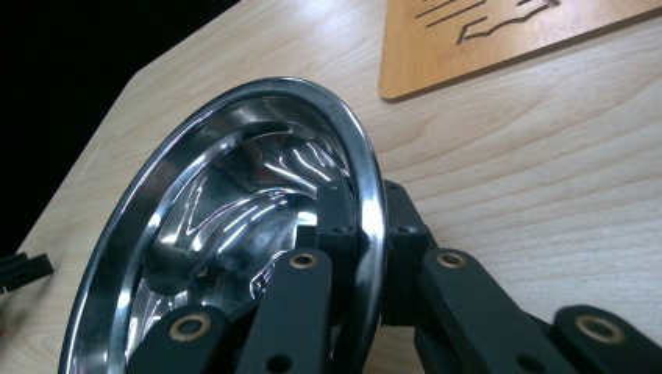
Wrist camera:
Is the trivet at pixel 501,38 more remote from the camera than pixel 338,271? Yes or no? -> Yes.
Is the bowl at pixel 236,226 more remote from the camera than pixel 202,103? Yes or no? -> No.
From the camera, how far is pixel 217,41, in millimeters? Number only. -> 458
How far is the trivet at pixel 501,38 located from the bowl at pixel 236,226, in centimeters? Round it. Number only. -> 16
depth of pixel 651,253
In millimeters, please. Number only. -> 98
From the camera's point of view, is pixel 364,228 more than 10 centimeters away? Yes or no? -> No.
